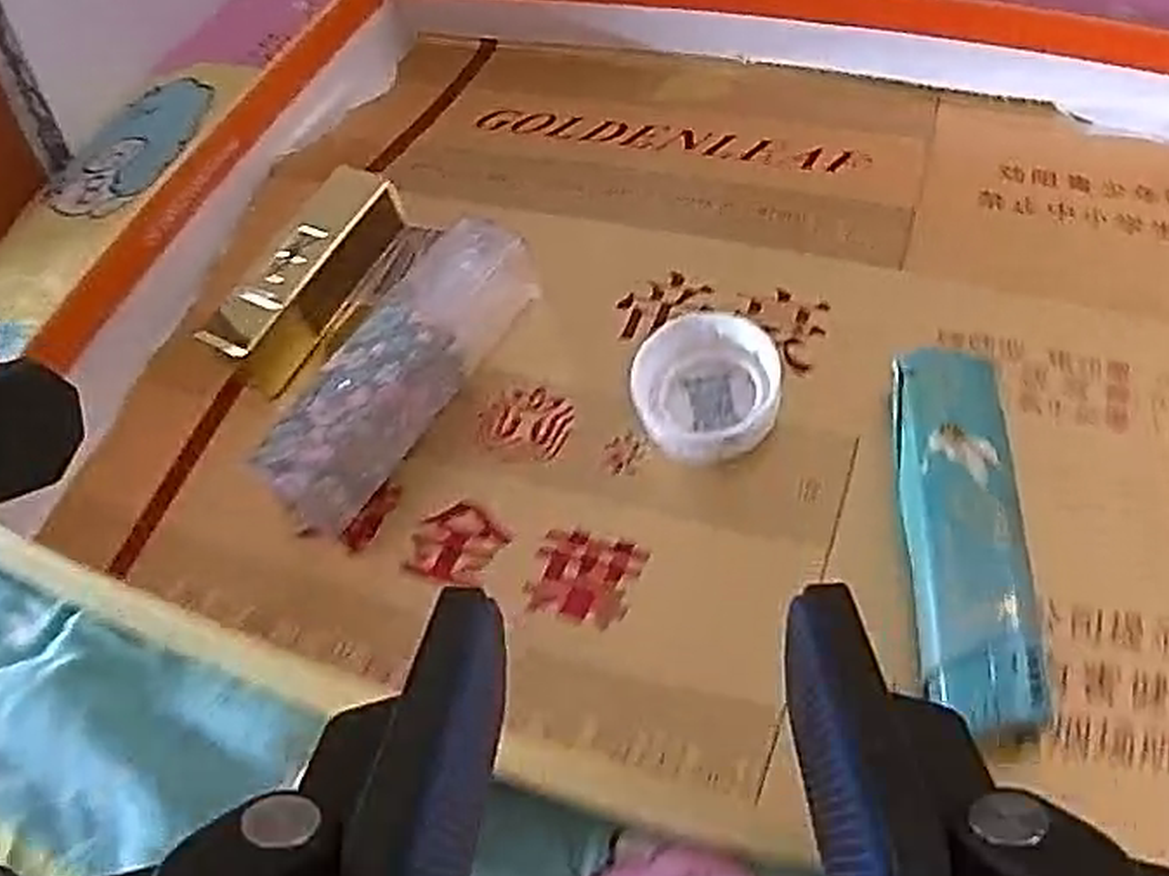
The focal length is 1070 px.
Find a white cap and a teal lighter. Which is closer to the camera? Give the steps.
White cap: pixel (708, 370), depth: about 22.1 cm
Teal lighter: pixel (958, 495), depth: about 19.1 cm
Comparison: 19.1 < 22.1
Answer: teal lighter
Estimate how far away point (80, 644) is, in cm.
20.1
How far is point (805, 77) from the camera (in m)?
0.310
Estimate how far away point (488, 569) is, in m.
0.206
